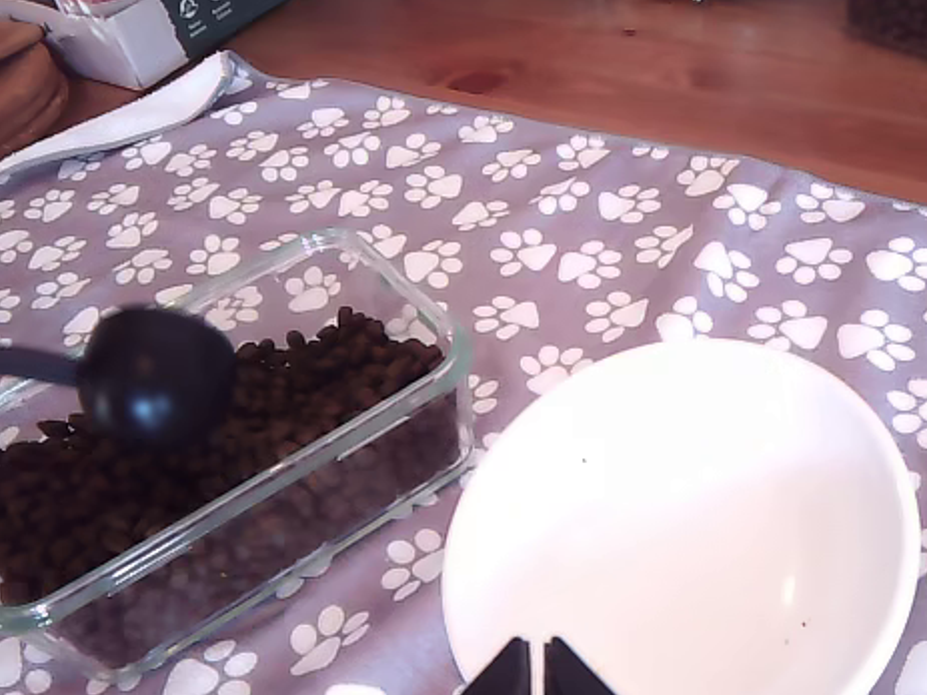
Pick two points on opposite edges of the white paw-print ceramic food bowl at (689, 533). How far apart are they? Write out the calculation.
Real size ≈ 13.0 cm
Opposite edges: (489, 450), (895, 644)
Size in pixels = √((895 - 489)² + (644 - 450)²) = 450 px
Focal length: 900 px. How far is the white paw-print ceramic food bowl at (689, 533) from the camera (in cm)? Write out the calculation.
Depth = focal length × real size / size in pixels = 900 × 13.0 / 450 = 26.0 cm
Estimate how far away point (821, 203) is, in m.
0.44
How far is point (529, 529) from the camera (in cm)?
28.7
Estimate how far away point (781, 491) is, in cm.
26.3
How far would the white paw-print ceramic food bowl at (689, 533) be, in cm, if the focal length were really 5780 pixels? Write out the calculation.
Depth = focal length × real size / size in pixels = 5780 × 13.0 / 450 = 167.0 cm
